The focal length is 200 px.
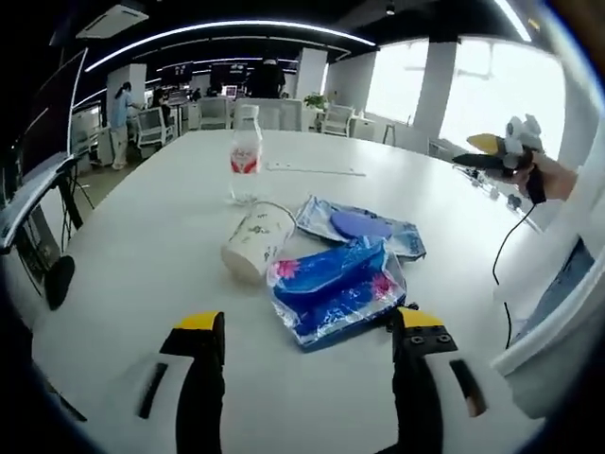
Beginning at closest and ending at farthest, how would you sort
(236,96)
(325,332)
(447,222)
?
(325,332) < (447,222) < (236,96)

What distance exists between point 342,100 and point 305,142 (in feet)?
16.81

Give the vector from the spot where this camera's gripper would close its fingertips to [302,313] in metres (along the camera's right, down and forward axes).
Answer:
(-0.004, 0.036, 0.058)

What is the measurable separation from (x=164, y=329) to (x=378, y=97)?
15.030ft

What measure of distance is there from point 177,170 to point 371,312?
1.836 ft

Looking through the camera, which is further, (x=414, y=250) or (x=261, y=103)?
(x=261, y=103)

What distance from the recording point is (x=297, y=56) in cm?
425.6

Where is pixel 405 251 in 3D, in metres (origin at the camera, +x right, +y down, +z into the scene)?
(0.149, 0.040, 0.283)

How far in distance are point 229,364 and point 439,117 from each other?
10.465 feet

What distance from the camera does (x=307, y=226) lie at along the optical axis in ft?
1.01

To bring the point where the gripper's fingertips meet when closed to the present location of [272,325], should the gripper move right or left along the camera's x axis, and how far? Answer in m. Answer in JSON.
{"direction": "left", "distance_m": 0.034}

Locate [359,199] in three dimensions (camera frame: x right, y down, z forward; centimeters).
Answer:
(11.5, -5.9, 44.0)

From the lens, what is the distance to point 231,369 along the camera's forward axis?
0.450 feet

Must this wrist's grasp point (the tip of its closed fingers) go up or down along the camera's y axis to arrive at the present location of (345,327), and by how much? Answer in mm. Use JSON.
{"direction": "down", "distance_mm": 51}

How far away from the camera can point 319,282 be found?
19.5cm

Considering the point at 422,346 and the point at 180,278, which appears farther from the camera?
the point at 180,278

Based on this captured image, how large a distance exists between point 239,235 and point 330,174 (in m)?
0.39

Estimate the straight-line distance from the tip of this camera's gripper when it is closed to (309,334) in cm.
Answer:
7.0

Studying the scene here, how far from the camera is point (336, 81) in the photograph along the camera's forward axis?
16.260 feet

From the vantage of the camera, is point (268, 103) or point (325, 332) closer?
point (325, 332)

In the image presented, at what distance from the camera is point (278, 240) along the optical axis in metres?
0.22

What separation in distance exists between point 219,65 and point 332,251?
3.65 meters

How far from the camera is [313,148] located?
74.9cm

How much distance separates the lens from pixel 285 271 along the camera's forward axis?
23.1 cm

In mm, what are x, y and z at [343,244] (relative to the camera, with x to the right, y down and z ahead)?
(50, 27, 280)

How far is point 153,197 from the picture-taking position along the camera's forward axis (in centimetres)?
33.5

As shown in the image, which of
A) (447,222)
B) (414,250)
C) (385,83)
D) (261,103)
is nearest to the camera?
(414,250)
